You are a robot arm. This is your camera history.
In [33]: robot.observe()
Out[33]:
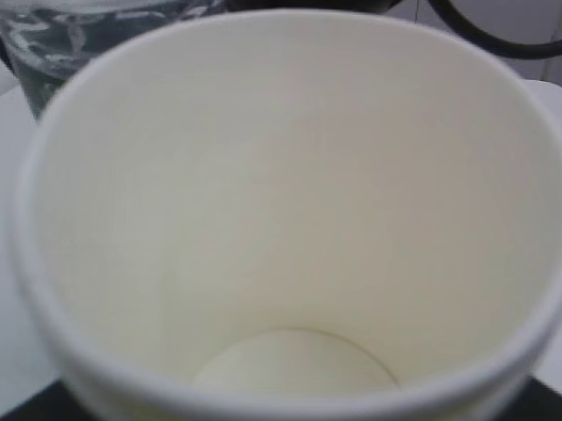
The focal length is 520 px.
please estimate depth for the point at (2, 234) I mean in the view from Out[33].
361 mm
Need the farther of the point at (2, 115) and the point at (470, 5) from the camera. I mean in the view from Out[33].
the point at (470, 5)
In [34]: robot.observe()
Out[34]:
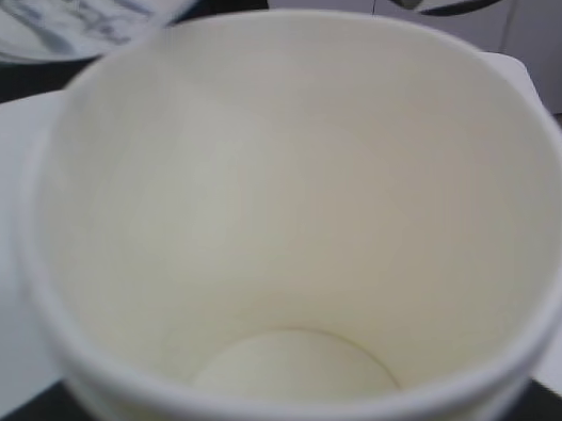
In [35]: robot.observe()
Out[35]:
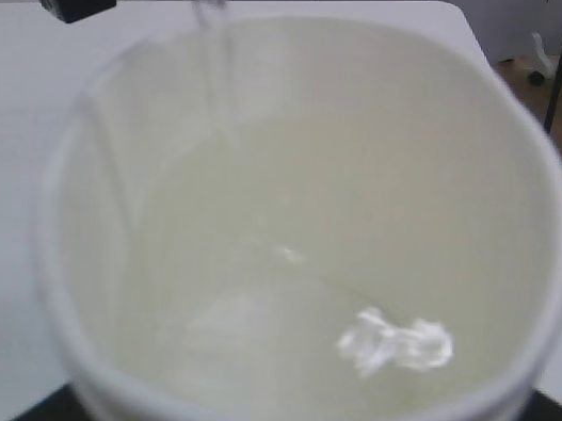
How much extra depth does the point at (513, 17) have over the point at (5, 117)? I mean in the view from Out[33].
662 mm
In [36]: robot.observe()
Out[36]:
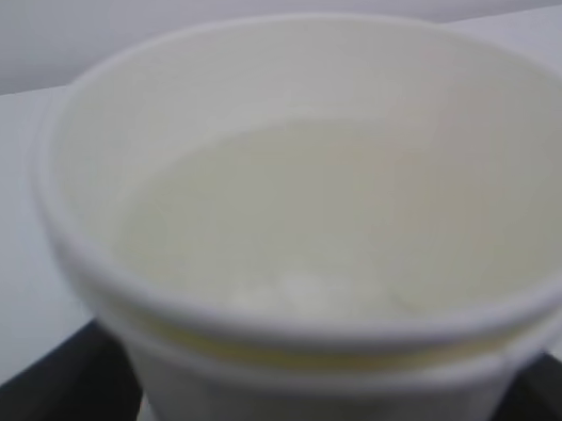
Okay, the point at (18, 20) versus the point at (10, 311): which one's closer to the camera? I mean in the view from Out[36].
the point at (10, 311)
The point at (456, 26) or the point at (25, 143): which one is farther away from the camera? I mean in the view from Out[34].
the point at (456, 26)
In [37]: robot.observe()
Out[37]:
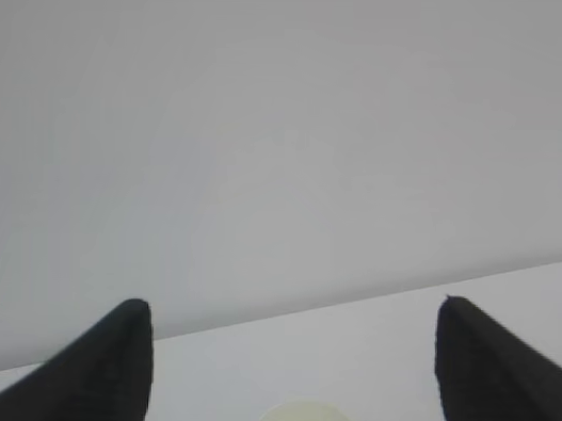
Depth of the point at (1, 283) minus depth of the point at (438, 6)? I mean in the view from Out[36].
-206 mm
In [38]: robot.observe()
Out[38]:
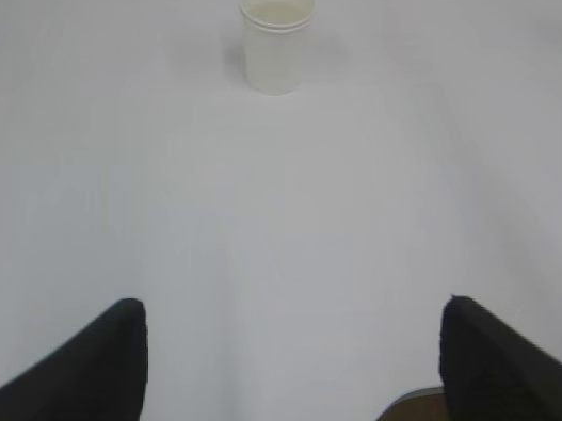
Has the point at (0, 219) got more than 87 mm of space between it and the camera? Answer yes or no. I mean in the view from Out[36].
yes
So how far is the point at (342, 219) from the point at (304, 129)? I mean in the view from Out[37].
113 mm
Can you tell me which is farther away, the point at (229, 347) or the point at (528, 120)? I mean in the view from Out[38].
the point at (528, 120)
